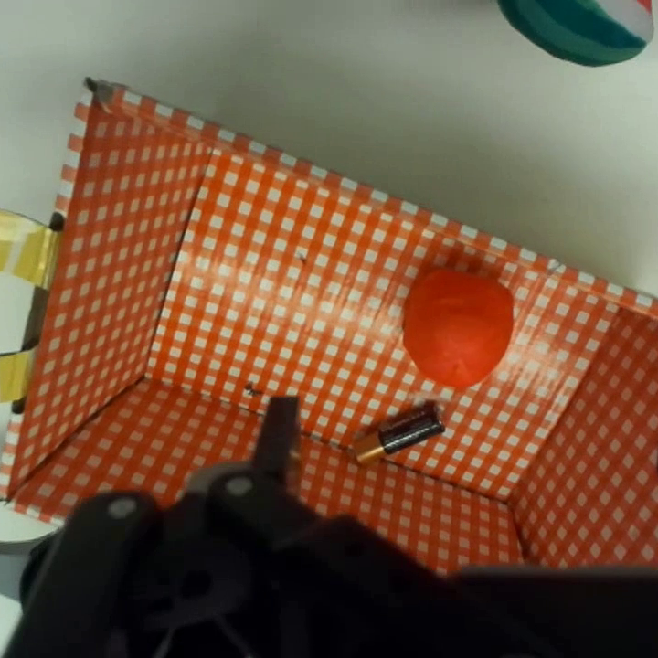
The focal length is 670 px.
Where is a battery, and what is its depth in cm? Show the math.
Location: (400, 433)
Edge pixels: (352, 453), (440, 414)
Apparent span = √((440 - 352)² + (453 - 414)²) = 96 px
True span ≈ 5.2 cm
Distance = focal length × true span / apparent span = 670 × 5.2 / 96 = 36.3 cm
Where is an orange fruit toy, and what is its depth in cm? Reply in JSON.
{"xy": [459, 327], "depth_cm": 28.8}
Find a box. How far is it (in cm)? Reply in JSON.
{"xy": [258, 247], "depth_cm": 32.5}
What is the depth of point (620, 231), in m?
0.315
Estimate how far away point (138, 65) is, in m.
0.302
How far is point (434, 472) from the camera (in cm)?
37.1
